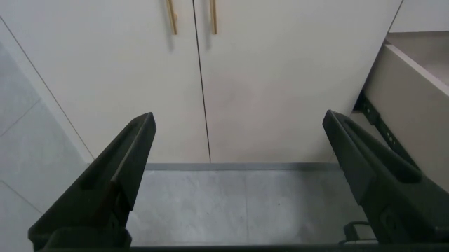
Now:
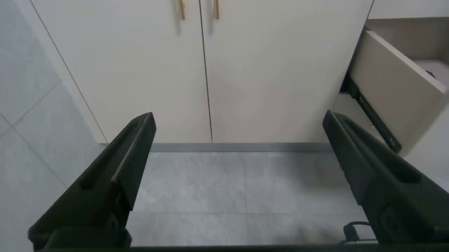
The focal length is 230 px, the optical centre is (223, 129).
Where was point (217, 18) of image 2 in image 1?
[214, 33]
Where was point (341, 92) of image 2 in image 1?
[354, 110]
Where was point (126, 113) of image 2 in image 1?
[115, 133]
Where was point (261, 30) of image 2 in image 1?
[266, 45]
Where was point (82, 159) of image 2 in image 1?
[67, 184]
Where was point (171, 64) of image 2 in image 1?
[164, 81]
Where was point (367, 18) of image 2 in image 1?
[389, 31]
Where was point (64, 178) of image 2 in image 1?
[44, 208]
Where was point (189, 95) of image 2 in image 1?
[185, 114]
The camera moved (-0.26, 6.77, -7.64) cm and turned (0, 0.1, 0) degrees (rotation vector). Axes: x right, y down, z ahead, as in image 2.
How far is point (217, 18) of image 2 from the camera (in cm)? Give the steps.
In image 1: (214, 33)
Lens distortion: small
Corrected for the turn = (214, 33) rotated by (0, -0.1, 0) degrees = (214, 33)
Shift in y = 33 - 18 = 15 px
Pixels from centre = 33 - 129 = -96 px
Depth = (focal length · move down - pixels from centre · move ahead) / shift = (230 · 6.77 - (-96) · (-7.64)) / 15 = (1557.1 - 733.44) / 15 = 823.66 / 15 = 54.9 cm
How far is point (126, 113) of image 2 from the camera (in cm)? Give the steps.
In image 1: (115, 133)
Lens distortion: small
Corrected for the turn = (115, 133) rotated by (0, -0.1, 0) degrees = (115, 133)
Shift in y = 133 - 113 = 20 px
Pixels from centre = 133 - 129 = 4 px
Depth = (focal length · move down - pixels from centre · move ahead) / shift = (230 · 6.77 - 4 · (-7.64)) / 20 = (1557.1 - (-30.56)) / 20 = 1587.66 / 20 = 79.4 cm
